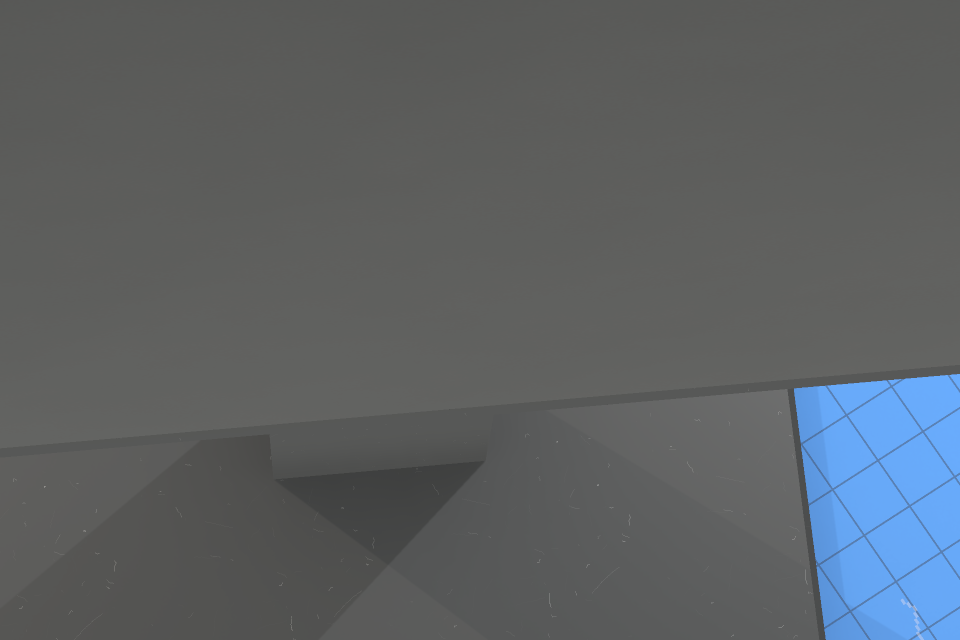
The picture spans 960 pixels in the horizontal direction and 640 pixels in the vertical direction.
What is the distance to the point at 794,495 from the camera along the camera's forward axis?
2.882ft

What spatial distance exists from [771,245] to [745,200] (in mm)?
33

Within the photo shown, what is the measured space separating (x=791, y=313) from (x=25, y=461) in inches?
9.36

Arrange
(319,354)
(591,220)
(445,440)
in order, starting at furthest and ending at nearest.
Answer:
(445,440) → (319,354) → (591,220)

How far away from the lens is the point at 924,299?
72.7cm

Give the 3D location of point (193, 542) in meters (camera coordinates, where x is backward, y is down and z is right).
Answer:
(-0.869, 0.057, -0.073)

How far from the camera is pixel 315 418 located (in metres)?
0.775

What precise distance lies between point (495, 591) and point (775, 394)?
0.296 ft

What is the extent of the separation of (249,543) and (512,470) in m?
0.070

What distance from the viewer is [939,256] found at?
695mm

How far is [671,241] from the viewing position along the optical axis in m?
0.665

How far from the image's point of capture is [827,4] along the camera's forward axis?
544 mm

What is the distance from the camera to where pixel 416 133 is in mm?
586

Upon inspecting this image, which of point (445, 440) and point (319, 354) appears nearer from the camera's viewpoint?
point (319, 354)

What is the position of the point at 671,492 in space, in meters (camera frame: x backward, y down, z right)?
(-0.877, 0.045, 0.050)

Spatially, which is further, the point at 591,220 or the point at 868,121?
the point at 591,220

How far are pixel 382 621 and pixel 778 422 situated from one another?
11.6 centimetres

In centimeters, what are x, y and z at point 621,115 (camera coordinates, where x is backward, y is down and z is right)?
(-58.7, -3.5, 2.4)

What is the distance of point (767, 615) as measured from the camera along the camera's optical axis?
2.853ft

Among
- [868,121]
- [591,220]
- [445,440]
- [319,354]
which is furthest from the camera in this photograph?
[445,440]

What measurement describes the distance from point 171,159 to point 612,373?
19.8 centimetres

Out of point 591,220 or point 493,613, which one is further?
point 493,613

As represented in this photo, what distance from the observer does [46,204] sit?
60.3 cm
